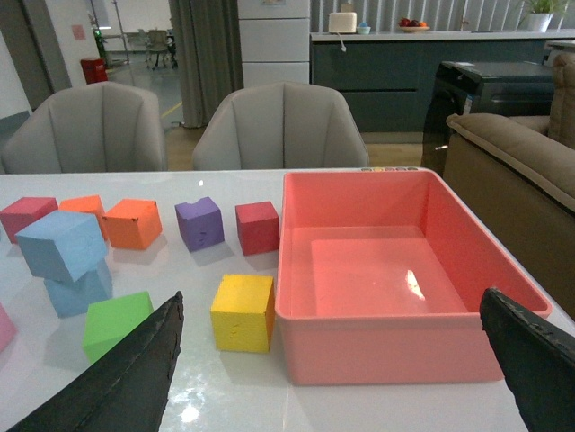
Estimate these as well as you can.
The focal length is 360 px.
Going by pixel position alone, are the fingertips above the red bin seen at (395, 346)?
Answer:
Yes.
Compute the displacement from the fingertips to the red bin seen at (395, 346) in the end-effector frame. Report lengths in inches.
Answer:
3.6 inches to the right, 7.8 inches down and 6.0 inches forward to reach the red bin.
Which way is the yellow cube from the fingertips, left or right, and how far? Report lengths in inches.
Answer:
For the yellow cube: 2.2 inches to the left.
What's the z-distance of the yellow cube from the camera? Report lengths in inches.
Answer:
It's about 14.8 inches away.
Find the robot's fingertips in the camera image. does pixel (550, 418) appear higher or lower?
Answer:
In the camera image, pixel (550, 418) appears lower than the robot's fingertips.
